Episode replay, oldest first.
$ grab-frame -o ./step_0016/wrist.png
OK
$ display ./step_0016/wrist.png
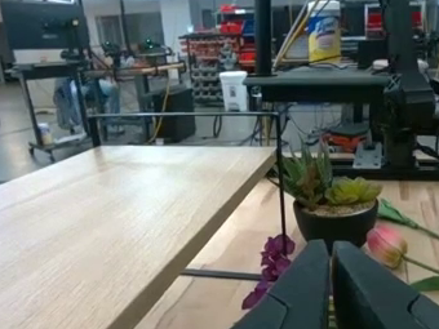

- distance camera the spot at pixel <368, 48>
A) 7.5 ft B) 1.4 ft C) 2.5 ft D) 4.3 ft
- D
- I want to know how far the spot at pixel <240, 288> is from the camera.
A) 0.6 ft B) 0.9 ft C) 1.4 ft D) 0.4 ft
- C
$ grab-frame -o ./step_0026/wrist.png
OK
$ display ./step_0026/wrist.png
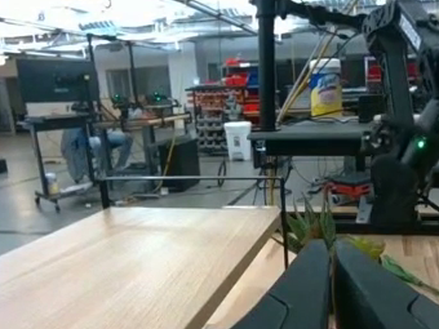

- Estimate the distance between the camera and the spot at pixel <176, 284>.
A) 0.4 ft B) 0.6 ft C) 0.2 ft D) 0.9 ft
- D
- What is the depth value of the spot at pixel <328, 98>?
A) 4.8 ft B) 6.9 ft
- A
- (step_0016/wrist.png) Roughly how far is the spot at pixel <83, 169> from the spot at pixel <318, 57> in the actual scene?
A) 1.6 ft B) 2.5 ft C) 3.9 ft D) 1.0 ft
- C
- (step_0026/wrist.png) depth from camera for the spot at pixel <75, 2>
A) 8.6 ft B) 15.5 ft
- B
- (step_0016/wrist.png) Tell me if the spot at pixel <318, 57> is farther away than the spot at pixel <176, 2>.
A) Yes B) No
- B
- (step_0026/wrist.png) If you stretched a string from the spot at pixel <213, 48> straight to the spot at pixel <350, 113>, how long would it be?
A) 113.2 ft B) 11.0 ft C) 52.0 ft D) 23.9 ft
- B
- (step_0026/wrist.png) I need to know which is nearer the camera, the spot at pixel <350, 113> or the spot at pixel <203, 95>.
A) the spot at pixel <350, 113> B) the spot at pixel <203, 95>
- A
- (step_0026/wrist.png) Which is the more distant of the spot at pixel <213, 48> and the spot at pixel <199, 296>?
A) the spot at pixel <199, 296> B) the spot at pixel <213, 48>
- B
